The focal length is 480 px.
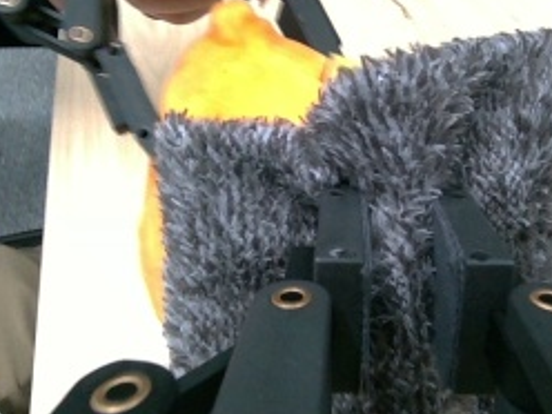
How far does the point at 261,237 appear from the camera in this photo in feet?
0.313

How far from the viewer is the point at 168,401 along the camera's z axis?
61mm

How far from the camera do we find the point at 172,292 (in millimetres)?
100

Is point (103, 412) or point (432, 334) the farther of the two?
point (432, 334)

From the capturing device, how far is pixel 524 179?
88 mm

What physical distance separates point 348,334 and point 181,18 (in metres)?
0.196

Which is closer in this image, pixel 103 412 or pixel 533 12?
pixel 103 412

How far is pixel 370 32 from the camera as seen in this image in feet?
1.177

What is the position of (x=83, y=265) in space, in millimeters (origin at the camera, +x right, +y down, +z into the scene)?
(-91, 28, 249)

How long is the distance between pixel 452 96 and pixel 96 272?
206mm

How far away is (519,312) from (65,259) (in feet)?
0.762

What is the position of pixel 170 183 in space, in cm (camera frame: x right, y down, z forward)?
(-2.0, -0.5, 9.7)

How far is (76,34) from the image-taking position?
0.149 metres

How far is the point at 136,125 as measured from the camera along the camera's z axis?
0.146 meters

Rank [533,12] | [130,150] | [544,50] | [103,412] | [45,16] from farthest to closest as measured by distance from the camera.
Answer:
[533,12]
[130,150]
[45,16]
[544,50]
[103,412]

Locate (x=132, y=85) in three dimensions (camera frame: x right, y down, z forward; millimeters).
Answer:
(-42, -36, 148)

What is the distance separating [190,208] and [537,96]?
0.069 metres

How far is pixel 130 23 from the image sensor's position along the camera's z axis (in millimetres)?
390

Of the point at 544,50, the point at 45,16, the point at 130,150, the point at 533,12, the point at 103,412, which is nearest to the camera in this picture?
the point at 103,412

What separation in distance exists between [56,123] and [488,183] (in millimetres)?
294

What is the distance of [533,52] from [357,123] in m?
0.035

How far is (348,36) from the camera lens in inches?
14.09

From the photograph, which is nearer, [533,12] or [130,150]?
[130,150]
